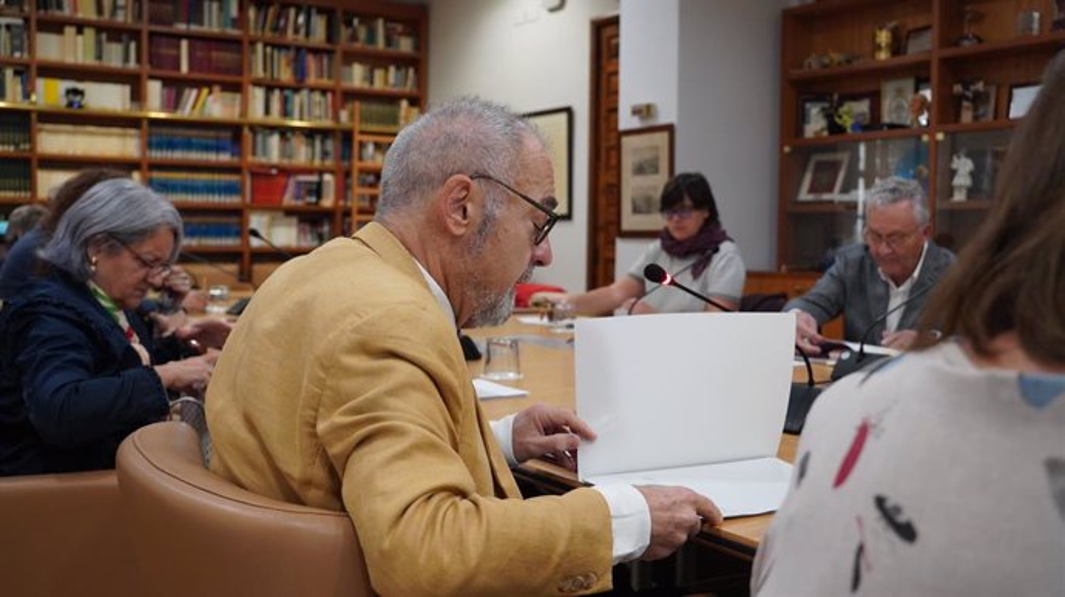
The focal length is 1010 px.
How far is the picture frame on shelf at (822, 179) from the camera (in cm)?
555.5
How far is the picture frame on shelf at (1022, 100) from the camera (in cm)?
477.0
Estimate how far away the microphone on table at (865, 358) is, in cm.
235.3
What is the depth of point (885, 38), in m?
5.203
